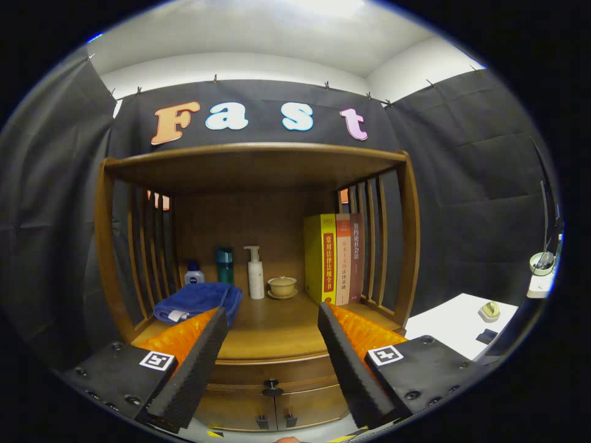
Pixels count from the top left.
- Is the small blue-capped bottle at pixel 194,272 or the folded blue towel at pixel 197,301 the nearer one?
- The folded blue towel.
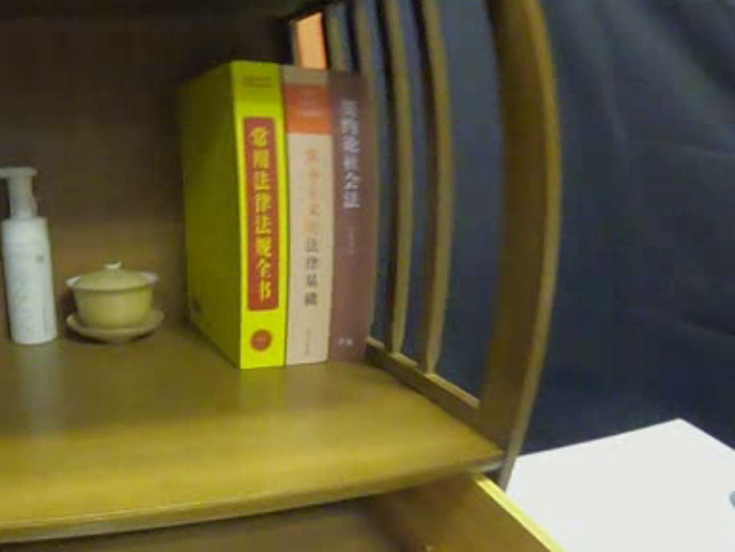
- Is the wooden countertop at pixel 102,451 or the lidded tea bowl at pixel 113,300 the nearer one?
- The wooden countertop.
